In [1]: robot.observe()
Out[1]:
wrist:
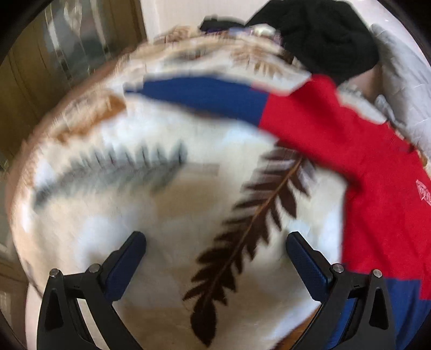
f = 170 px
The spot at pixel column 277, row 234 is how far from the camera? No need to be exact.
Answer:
134 millimeters.
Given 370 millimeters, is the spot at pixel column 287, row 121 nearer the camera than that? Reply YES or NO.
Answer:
YES.
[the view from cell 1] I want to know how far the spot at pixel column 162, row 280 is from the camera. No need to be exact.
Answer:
111 millimeters.
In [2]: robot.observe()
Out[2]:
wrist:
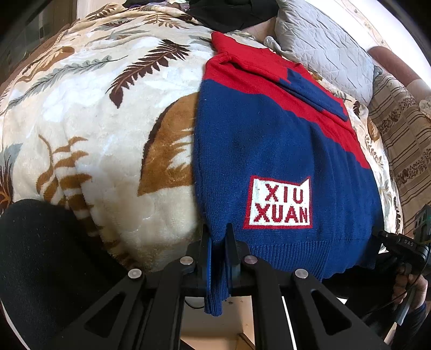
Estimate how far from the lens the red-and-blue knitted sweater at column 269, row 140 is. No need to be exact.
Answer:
156 millimeters.
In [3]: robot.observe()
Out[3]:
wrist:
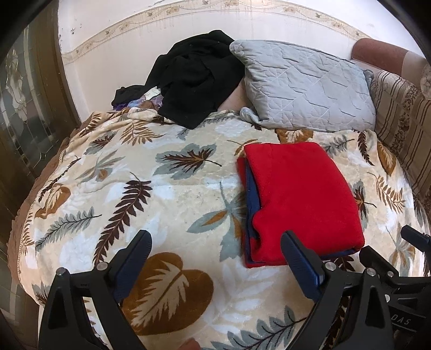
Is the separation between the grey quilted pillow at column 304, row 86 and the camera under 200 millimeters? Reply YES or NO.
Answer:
NO.
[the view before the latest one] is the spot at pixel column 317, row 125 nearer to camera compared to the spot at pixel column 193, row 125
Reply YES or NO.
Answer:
NO.
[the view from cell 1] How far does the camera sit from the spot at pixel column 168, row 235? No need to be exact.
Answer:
132 millimeters.
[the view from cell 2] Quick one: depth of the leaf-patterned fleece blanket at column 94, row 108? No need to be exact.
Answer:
116 millimeters.
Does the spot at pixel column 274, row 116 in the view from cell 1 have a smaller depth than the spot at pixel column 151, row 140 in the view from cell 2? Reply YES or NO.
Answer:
NO.
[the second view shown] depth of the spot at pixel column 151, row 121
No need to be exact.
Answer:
134 millimeters.
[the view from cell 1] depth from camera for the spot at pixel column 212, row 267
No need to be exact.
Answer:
118 millimeters.
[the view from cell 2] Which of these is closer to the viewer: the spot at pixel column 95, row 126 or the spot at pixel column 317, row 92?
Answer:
The spot at pixel column 95, row 126.
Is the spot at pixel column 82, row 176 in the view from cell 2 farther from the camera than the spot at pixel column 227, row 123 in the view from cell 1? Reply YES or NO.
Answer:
NO.
